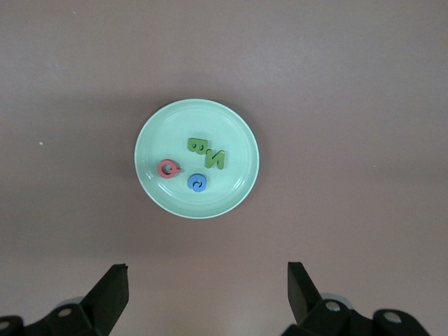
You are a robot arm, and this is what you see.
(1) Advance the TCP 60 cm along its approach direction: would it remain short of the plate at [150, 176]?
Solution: No
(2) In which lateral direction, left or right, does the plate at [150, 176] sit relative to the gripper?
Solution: Left
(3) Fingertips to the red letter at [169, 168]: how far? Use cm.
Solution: Around 31.2 cm
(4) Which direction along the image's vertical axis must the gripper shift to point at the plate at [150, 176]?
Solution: Up
